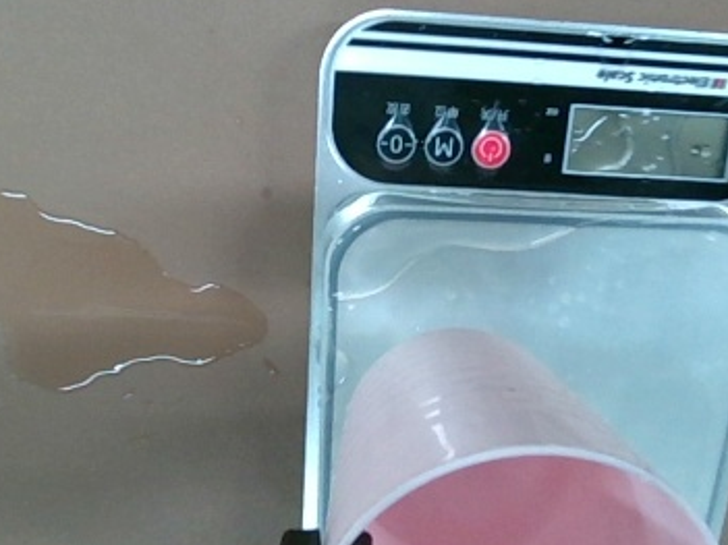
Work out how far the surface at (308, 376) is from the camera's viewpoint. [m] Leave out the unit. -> 0.263
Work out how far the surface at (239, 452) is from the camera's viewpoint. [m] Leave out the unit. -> 0.297
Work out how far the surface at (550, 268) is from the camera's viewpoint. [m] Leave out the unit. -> 0.242
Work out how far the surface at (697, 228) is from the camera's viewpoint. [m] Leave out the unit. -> 0.240
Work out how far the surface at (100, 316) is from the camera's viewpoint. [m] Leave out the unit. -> 0.276
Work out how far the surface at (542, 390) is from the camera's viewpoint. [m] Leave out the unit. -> 0.175
